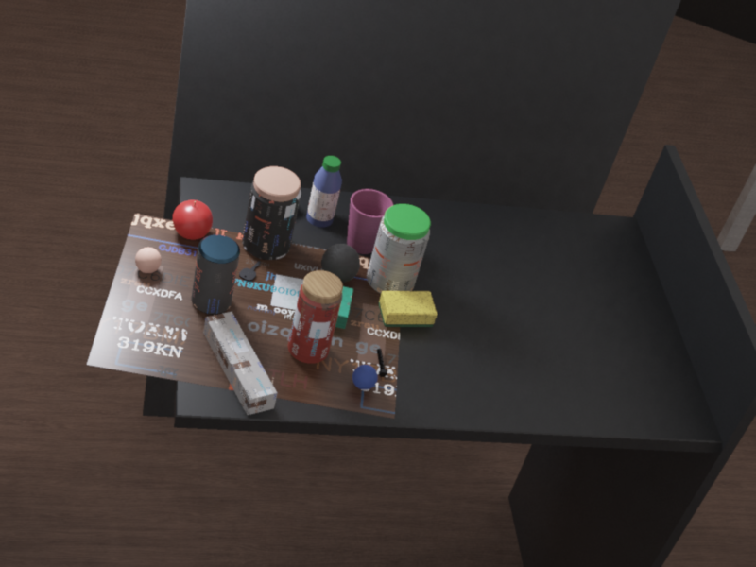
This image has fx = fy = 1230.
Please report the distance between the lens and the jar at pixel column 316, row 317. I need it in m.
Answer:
1.89 metres
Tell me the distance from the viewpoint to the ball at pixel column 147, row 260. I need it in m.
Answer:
2.01 metres
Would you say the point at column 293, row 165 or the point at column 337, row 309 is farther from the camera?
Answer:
The point at column 293, row 165
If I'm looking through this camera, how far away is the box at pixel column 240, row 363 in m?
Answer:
1.89 metres
